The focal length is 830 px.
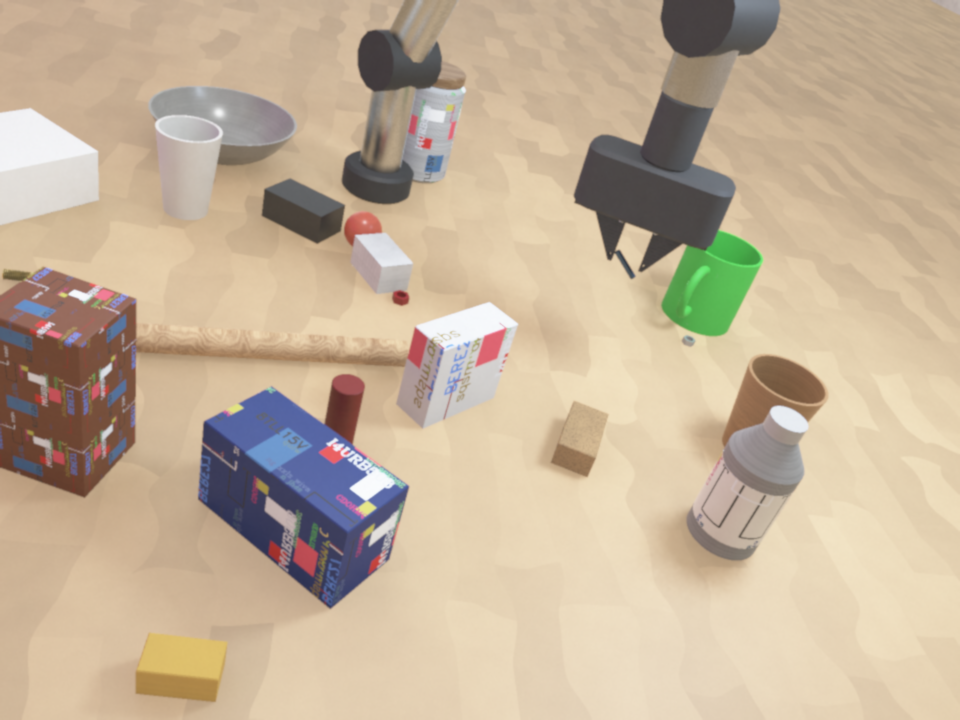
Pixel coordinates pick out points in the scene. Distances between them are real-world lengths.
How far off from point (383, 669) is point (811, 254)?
0.990 meters

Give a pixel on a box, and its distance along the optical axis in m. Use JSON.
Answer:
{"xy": [300, 493], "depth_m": 0.527}

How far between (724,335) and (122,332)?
687 millimetres

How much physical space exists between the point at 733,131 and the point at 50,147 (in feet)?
4.234

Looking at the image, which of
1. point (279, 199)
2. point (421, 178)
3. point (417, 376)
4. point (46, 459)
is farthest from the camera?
point (421, 178)

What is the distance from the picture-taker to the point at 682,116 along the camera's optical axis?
0.714 metres

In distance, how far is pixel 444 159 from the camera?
111.4 centimetres

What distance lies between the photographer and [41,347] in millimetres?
510

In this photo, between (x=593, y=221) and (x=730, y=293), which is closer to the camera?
(x=730, y=293)

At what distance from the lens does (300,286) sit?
854mm

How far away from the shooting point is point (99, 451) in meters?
0.576

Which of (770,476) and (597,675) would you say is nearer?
(597,675)

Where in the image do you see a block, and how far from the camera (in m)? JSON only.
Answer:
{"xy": [303, 210], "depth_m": 0.917}

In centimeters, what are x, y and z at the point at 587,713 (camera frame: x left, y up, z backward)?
(-7.0, -22.9, -54.0)

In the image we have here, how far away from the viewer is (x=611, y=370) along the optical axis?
871 mm

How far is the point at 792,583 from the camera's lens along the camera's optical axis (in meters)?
0.683

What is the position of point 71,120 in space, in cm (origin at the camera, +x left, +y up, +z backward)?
(50.0, 29.3, -102.1)

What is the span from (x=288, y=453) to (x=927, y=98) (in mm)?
2522

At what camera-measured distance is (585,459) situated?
71.6cm
